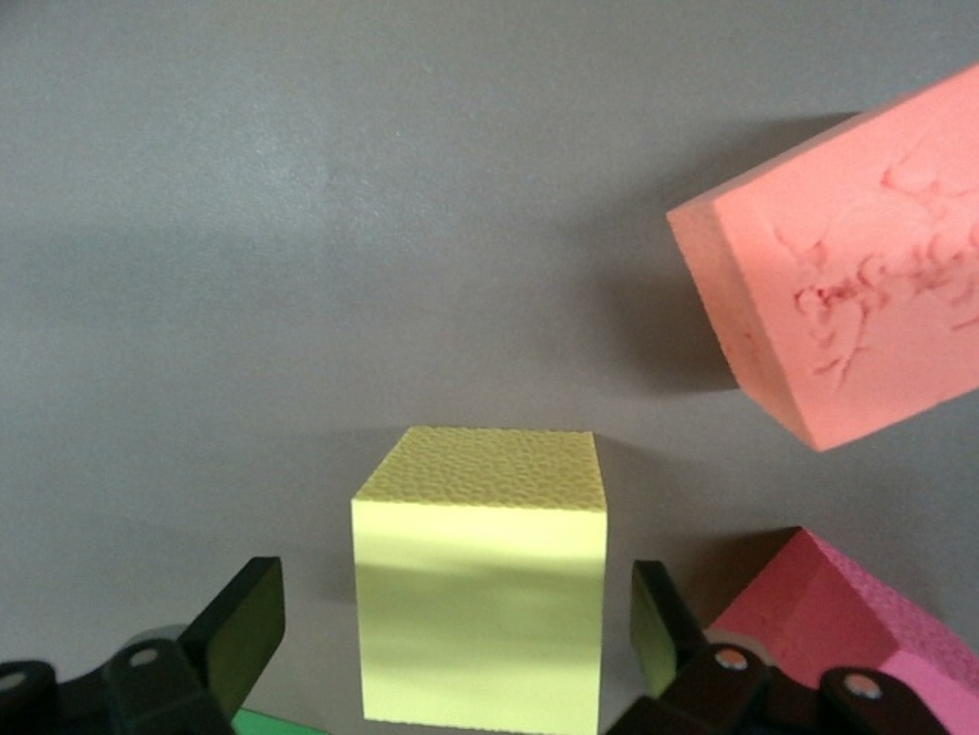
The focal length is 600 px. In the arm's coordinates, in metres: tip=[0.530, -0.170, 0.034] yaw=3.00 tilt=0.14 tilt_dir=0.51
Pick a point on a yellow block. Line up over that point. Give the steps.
Yellow block: at (478, 590)
Where the gripper would land: (457, 598)
Gap right in the picture ≈ 0.009 m
Gap up in the picture ≈ 0.016 m
Picture right, in the arm's axes = (cos(yaw), sin(yaw)) = (cos(3.00), sin(3.00)) = (-0.990, 0.141)
Picture up, in the arm's axes = (-sin(yaw), cos(yaw)) = (-0.141, -0.990)
Move = gap right × picture right + gap up × picture up = 0.009 × (-0.990, 0.141) + 0.016 × (-0.141, -0.990) = (-0.011, -0.015) m
Target = tip + move = (0.530, -0.170) + (-0.011, -0.015) = (0.519, -0.185) m
Distance to move = √((-0.011)² + (-0.015)²) = 0.019 m
Lined up to begin with (within 0.02 m)? 0.019 < 0.02, so yes
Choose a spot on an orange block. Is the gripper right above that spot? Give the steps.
Orange block: at (849, 299)
Where the gripper would land: (457, 598)
Gap right in the picture ≈ 0.088 m
Gap up in the picture ≈ 0.082 m
Picture right, in the arm's axes = (cos(yaw), sin(yaw)) = (cos(3.00), sin(3.00)) = (-0.990, 0.141)
Picture up, in the arm's axes = (-sin(yaw), cos(yaw)) = (-0.141, -0.990)
Move = gap right × picture right + gap up × picture up = 0.088 × (-0.990, 0.141) + 0.082 × (-0.141, -0.990) = (-0.099, -0.069) m
Target = tip + move = (0.530, -0.170) + (-0.099, -0.069) = (0.431, -0.239) m
Distance to move = √((-0.099)² + (-0.069)²) = 0.121 m
Lined up (within 0.02 m)? 0.121 ≥ 0.02, so no
